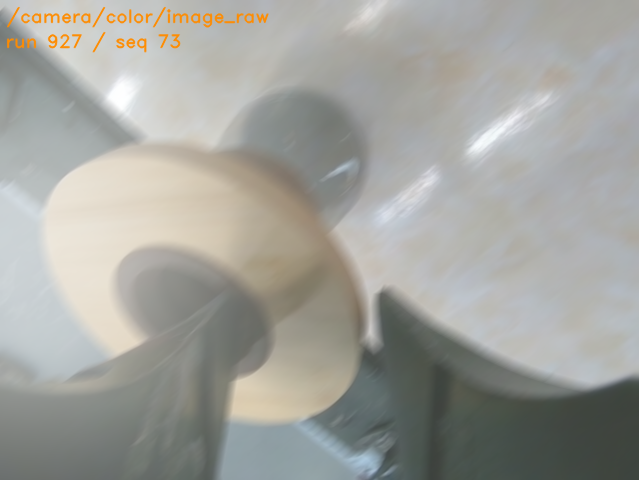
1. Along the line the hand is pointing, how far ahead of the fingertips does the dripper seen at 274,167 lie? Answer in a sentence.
The forward distance from the fingertips along the gripper's pointing direction to the dripper seen at 274,167 is 48 mm.
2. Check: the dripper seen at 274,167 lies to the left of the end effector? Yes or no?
yes
